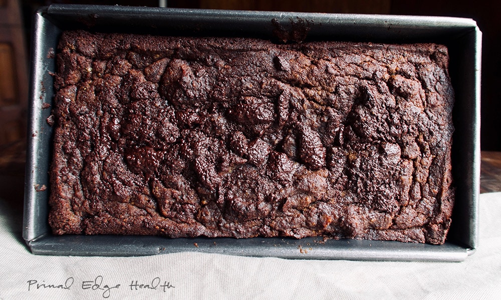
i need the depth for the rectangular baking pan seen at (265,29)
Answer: Roughly 22.5 cm.
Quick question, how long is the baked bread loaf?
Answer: Roughly 21.9 cm.
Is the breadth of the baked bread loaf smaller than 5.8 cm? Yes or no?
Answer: No.
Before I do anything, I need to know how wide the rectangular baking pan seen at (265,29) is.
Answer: Roughly 13.1 cm.
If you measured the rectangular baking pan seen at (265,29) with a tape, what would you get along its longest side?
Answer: Roughly 24.4 cm.
